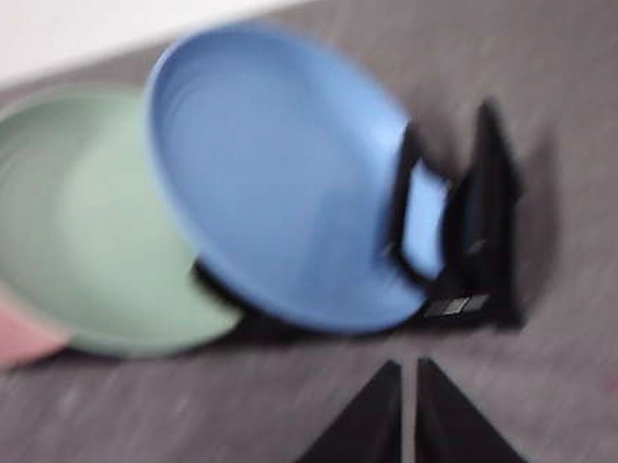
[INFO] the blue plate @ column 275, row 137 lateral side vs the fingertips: left
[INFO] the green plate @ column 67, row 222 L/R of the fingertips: left
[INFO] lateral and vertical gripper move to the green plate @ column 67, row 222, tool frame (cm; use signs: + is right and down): [-21.5, 7.4]
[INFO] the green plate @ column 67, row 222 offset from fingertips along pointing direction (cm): 28.0
